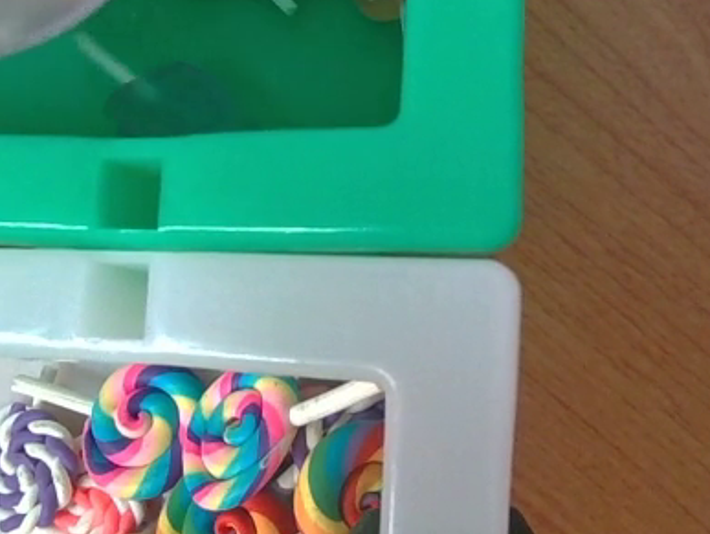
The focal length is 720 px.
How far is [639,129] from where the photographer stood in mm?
131

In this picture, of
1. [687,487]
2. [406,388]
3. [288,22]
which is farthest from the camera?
[288,22]

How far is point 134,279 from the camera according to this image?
6.9 cm

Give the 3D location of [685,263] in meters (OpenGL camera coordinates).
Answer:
(0.060, 0.001, -0.125)

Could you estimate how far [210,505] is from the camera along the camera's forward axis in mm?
124

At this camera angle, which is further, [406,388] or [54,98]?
[54,98]

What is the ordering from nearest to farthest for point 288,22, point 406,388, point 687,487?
point 406,388 → point 687,487 → point 288,22

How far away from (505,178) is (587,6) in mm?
93

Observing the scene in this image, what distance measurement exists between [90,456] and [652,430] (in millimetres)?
106

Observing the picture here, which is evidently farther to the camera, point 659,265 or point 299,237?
point 659,265

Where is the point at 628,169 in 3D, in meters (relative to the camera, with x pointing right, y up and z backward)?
(0.051, 0.018, -0.130)

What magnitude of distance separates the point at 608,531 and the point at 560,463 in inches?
0.57

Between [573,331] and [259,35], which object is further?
[259,35]

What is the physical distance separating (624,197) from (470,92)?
0.258 feet

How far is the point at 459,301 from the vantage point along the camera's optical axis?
0.061m

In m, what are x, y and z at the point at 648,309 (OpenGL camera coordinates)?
(0.054, -0.008, -0.126)

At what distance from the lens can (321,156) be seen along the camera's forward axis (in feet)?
0.209

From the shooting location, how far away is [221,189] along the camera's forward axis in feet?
0.215

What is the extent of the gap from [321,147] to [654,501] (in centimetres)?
9.6

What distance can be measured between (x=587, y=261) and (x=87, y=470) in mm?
105

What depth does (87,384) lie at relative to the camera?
5.93 inches

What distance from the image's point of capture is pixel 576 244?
131 mm

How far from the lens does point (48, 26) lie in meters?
0.079
